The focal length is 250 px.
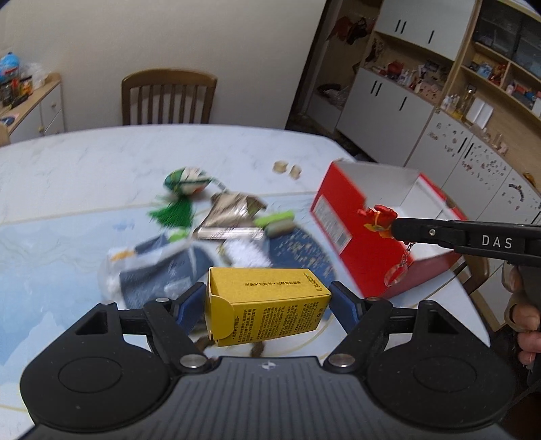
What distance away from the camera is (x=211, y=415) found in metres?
0.04

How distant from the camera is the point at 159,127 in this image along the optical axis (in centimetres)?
56.0

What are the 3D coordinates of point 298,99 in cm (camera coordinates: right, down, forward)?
(40.3, -169.1, 309.2)

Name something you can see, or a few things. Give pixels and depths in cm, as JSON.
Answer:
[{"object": "red toy", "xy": [379, 216], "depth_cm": 19.5}, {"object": "yellow box", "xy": [267, 313], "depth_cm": 12.1}, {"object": "red carton", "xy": [341, 216], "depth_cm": 38.4}]

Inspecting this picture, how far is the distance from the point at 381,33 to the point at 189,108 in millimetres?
2180

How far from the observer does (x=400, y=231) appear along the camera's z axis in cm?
19.6

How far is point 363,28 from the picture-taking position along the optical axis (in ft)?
7.37

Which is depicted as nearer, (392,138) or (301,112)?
(392,138)

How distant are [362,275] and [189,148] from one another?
0.43 meters

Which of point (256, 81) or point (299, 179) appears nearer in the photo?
point (299, 179)

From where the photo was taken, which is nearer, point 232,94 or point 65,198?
point 65,198

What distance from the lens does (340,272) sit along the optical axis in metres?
0.38

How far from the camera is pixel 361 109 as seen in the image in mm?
2321

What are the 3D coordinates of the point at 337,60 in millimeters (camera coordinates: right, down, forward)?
(863, -2049, 2595)

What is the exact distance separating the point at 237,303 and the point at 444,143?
7.194 ft

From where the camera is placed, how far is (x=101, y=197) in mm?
354

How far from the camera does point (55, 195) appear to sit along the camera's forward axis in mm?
325

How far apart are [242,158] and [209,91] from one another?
74.3 centimetres
